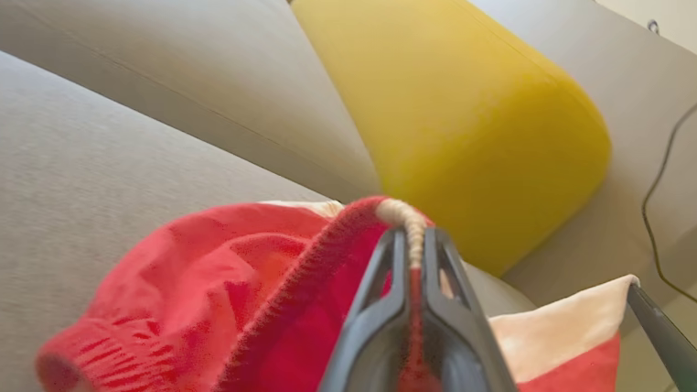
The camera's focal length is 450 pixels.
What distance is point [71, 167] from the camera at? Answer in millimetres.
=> ~271 mm
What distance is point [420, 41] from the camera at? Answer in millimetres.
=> ~928 mm
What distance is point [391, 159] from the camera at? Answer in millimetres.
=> ~839 mm
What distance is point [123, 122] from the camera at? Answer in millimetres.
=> ~345 mm
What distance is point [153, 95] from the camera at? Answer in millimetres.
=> ~520 mm
